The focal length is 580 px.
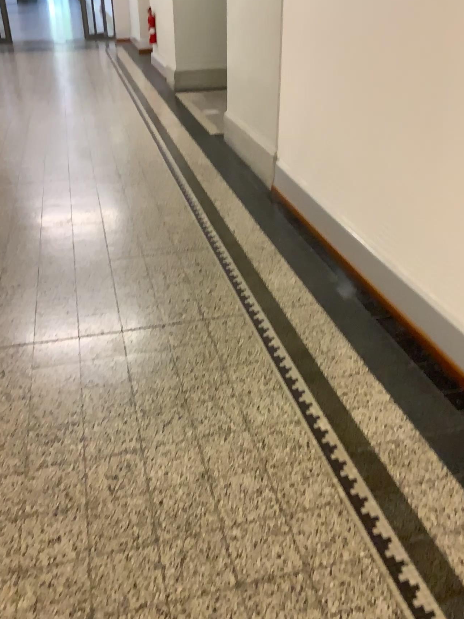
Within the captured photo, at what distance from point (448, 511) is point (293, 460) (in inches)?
20.5

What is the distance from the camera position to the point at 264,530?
5.84 feet

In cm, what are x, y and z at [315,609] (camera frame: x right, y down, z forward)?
(23, 81, 156)

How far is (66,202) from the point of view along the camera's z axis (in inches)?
168

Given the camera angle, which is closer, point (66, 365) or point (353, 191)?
point (66, 365)

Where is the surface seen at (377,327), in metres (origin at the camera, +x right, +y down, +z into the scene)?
(0.71, 0.09, 2.80)

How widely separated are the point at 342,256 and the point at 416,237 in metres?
0.78

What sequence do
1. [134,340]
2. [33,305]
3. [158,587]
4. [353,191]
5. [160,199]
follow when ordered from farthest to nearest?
[160,199]
[353,191]
[33,305]
[134,340]
[158,587]

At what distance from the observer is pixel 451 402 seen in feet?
7.56

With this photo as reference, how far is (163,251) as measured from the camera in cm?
354

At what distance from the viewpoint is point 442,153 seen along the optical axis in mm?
2355

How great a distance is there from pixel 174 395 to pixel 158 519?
618 millimetres

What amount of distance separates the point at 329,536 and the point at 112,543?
0.66 metres

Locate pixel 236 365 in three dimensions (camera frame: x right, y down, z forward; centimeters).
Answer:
(2, 24, 252)

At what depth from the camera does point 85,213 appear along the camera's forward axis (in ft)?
13.4

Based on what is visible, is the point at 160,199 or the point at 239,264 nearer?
the point at 239,264

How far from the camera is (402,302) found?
8.99 ft

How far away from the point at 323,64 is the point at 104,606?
2.98 meters

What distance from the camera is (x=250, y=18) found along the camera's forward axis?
4294 millimetres

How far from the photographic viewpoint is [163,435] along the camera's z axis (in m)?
2.14

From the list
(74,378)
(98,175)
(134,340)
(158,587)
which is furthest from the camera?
(98,175)

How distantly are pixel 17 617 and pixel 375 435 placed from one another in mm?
1309

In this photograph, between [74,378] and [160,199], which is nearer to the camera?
[74,378]
